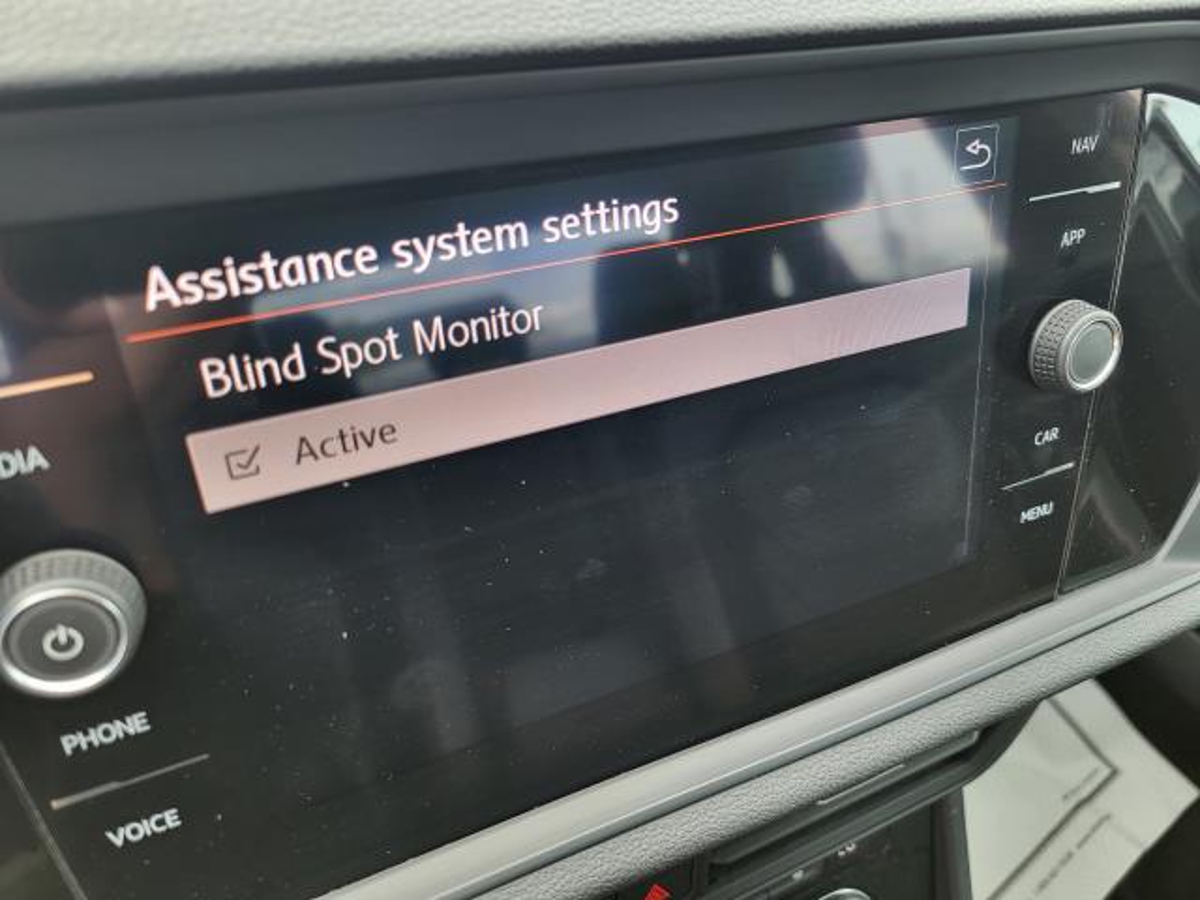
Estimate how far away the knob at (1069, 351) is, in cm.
21.0
